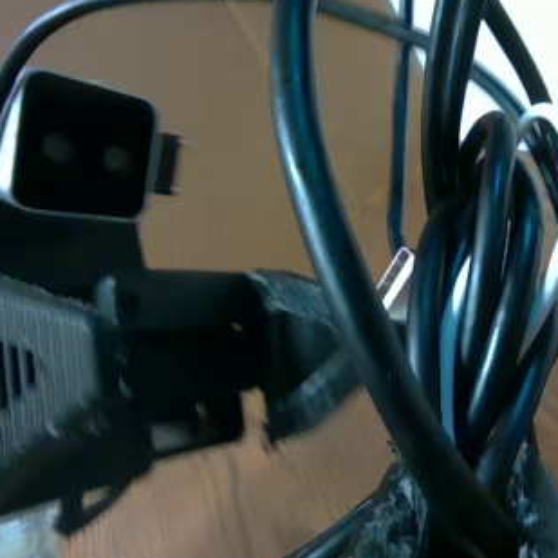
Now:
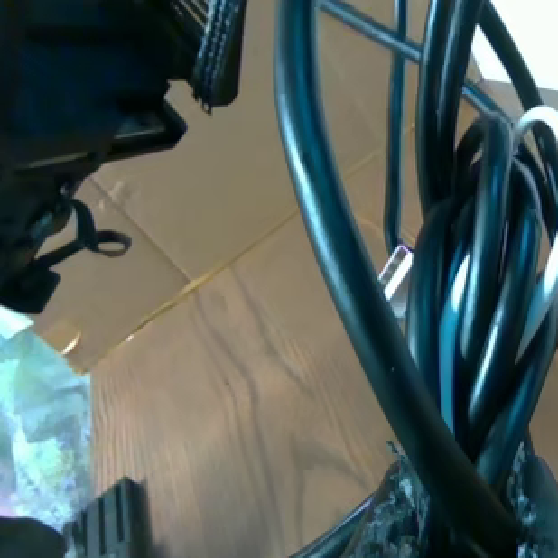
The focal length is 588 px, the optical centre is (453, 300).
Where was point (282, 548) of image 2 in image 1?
out of view
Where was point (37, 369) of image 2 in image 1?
hidden
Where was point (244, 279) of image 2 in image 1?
hidden
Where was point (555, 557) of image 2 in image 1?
on the gripper
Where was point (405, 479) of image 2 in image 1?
on the gripper
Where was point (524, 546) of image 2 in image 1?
on the gripper
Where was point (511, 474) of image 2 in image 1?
on the gripper
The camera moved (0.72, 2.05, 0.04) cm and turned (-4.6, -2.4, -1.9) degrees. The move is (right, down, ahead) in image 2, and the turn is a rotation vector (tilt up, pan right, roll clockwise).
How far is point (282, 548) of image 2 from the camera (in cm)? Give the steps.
In image 1: out of view, so can't triangulate
Depth by eye ≈ 48.2 cm
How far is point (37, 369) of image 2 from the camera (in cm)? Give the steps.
In image 1: hidden, so can't triangulate
Depth by eye ≈ 89.4 cm
